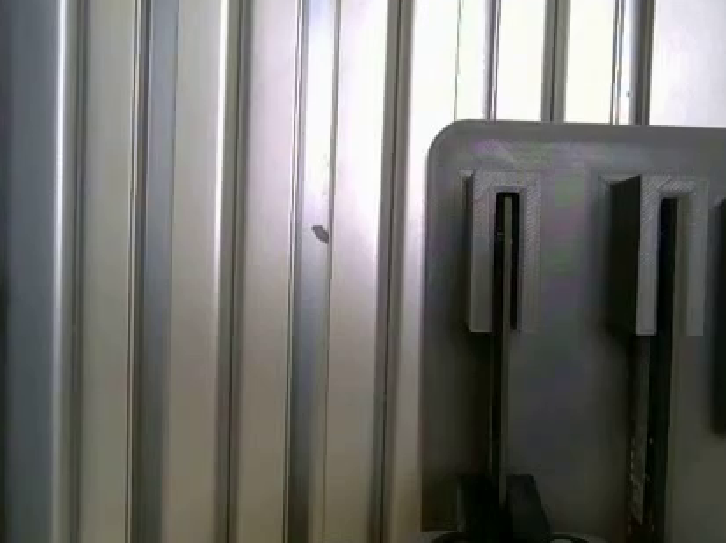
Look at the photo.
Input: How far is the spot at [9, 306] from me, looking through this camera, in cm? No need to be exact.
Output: 18cm
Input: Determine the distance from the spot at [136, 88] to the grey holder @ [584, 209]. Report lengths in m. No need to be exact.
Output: 0.12m
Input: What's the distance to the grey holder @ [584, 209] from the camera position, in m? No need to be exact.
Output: 0.17m
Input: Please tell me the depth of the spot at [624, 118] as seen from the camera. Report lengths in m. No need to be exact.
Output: 0.17m
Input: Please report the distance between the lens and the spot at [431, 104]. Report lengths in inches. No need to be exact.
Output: 7in
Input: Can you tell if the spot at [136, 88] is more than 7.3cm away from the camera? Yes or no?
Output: yes
